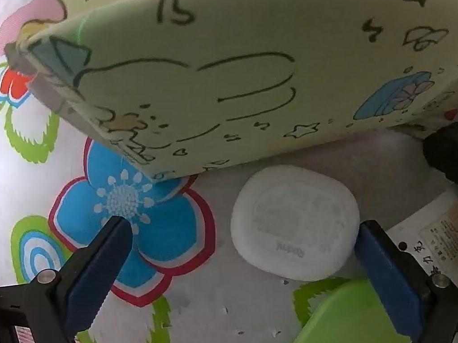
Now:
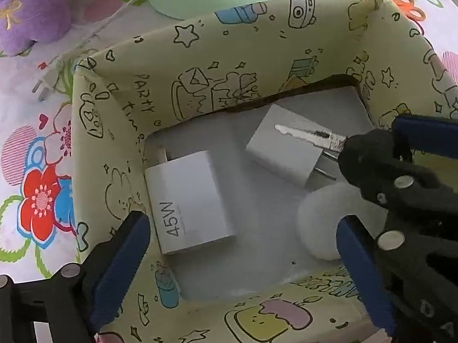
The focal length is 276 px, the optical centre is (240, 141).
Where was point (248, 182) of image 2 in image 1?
hidden
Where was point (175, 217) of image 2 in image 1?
hidden
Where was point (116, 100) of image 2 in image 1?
out of view
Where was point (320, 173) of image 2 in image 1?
hidden
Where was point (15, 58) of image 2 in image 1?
out of view
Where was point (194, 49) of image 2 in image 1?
out of view
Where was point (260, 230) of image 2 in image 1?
hidden
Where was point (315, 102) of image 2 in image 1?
out of view
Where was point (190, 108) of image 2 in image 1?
out of view
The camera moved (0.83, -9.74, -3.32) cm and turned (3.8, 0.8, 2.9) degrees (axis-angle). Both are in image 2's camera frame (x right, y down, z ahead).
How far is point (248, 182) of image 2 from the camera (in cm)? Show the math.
Match in image 1: hidden, so can't triangulate
Estimated depth ≈ 19.0 cm
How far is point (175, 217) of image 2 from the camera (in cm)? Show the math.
Match in image 1: hidden, so can't triangulate
Estimated depth ≈ 15.5 cm
